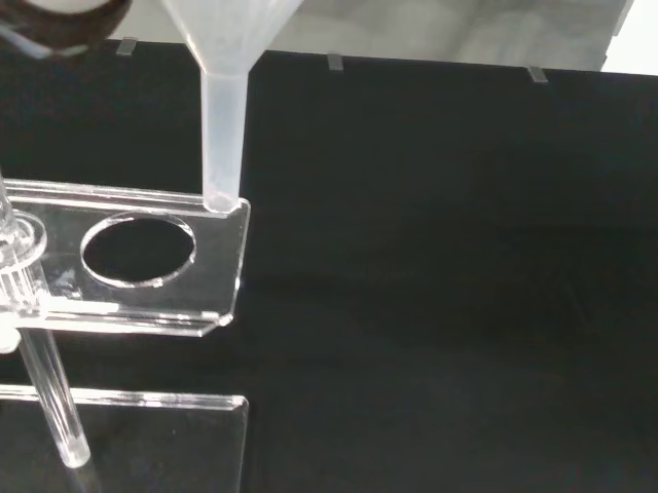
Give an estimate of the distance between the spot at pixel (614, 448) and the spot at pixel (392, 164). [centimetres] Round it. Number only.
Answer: 34
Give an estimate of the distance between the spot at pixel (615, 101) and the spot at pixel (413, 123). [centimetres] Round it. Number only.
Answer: 28
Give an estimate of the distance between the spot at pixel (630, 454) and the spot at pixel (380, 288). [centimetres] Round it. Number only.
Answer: 21
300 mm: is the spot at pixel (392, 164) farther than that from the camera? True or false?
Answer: True.
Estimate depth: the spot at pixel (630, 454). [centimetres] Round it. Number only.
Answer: 42
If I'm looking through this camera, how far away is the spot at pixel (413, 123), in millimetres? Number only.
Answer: 709
